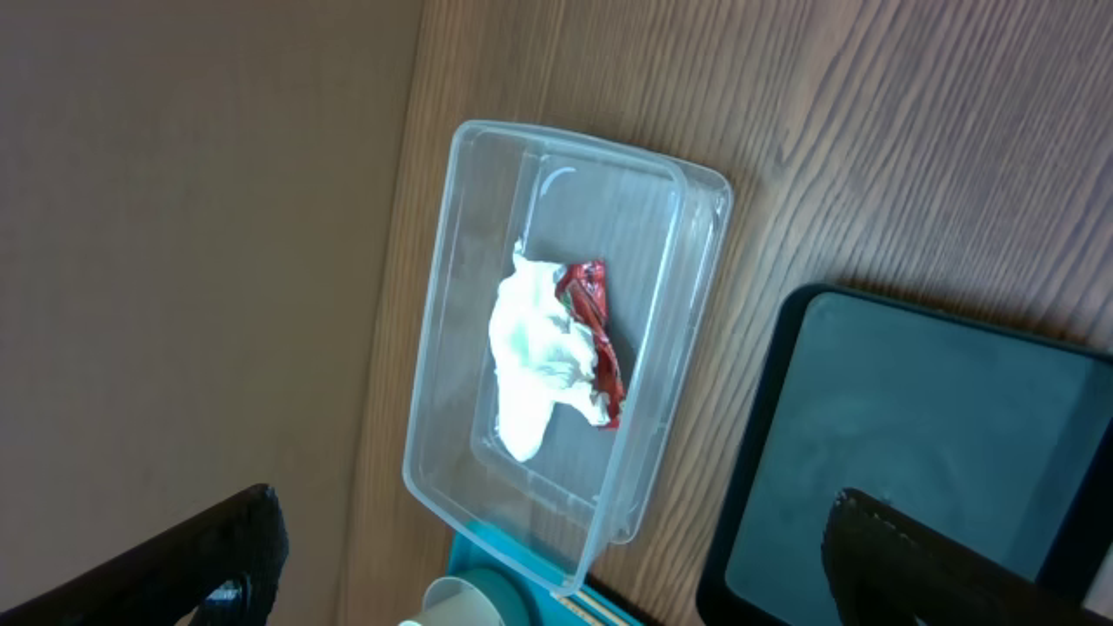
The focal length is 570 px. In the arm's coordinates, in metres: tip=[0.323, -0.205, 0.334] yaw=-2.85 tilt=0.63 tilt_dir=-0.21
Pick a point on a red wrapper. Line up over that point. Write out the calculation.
Red wrapper: pixel (581, 287)
Going straight down, the gripper lands at: (827, 303)
Offset right in the image ≈ -0.184 m
Offset up in the image ≈ 0.001 m
Image right, in the arm's axes = (cos(yaw), sin(yaw)) = (cos(-2.85), sin(-2.85)) = (-0.958, -0.287)
Image up, in the arm's axes = (-sin(yaw), cos(yaw)) = (0.287, -0.958)
Move = offset right × image right + offset up × image up = -0.184 × (-0.958, -0.287) + 0.001 × (0.287, -0.958) = (0.177, 0.052) m
Goal = tip + move = (0.323, -0.205) + (0.177, 0.052) = (0.500, -0.153) m
Distance to move = √(0.177² + 0.052²) = 0.184 m
Lined up before moving (within 0.02 m)? 0.184 ≥ 0.02, so no
